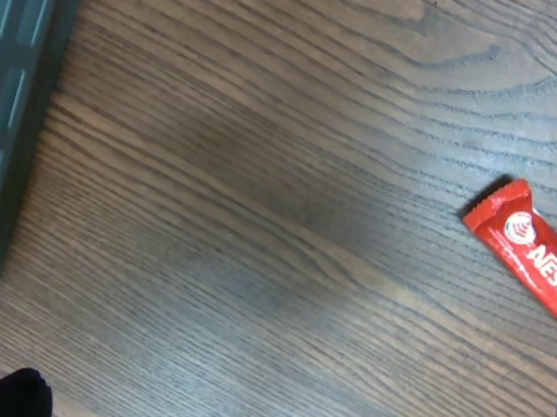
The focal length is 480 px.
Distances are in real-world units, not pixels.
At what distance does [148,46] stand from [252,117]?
63 mm

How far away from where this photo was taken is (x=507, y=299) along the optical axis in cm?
24.3

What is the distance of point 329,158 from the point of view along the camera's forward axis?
0.245 metres

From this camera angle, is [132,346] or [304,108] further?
[132,346]

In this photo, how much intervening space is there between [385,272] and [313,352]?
6.0 cm

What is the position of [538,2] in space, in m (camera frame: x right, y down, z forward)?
(0.121, -0.096, 0.221)

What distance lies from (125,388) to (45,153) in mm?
141

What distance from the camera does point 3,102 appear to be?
0.205m

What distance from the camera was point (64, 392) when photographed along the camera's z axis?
287 mm

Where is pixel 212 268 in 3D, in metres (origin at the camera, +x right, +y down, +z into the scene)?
(-0.035, 0.033, 0.262)

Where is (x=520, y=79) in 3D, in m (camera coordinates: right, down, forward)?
(0.116, -0.062, 0.227)

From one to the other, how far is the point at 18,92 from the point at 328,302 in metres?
0.177

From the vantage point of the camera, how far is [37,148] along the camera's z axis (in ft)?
0.864

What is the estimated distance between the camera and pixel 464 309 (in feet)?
0.809

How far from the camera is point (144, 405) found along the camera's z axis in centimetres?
28.1

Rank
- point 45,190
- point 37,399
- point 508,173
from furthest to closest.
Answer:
point 45,190
point 508,173
point 37,399

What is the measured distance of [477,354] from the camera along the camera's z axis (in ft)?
0.818

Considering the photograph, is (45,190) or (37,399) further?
(45,190)

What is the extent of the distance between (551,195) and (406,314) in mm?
94

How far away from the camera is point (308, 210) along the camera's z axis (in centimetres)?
25.0

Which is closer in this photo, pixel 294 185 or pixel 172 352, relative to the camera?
pixel 294 185

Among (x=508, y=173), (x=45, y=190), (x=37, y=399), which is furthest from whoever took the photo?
(x=45, y=190)

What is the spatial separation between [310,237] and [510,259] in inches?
3.90
